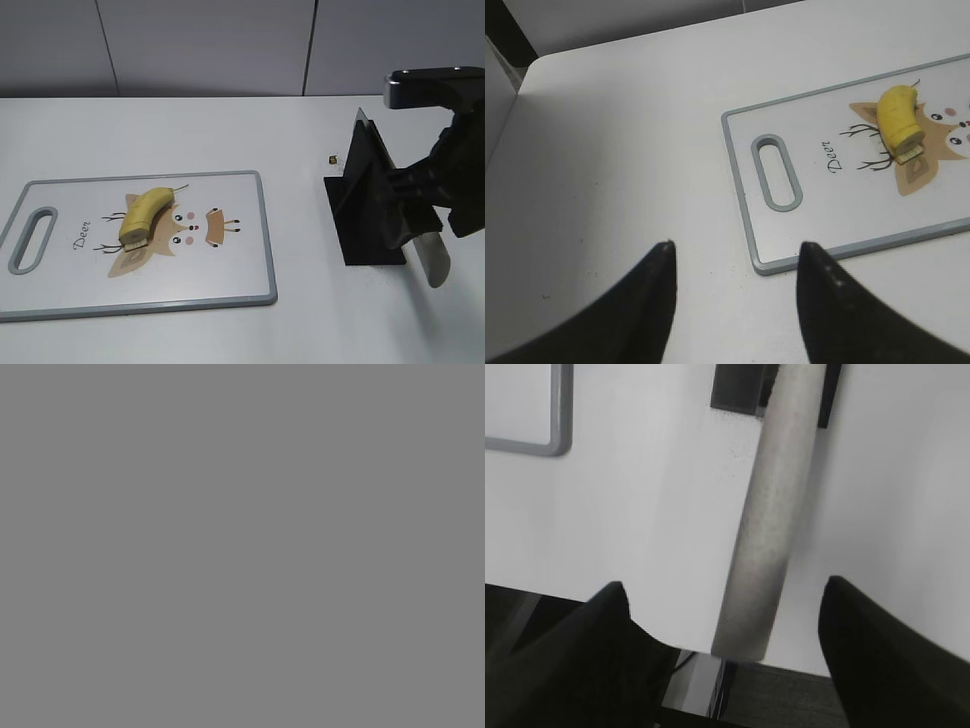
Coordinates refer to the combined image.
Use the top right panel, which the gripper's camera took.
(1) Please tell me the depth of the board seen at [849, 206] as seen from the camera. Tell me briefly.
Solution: Maybe 36.6 cm.
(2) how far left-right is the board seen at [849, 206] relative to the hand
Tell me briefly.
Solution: 11.4 cm right, approximately.
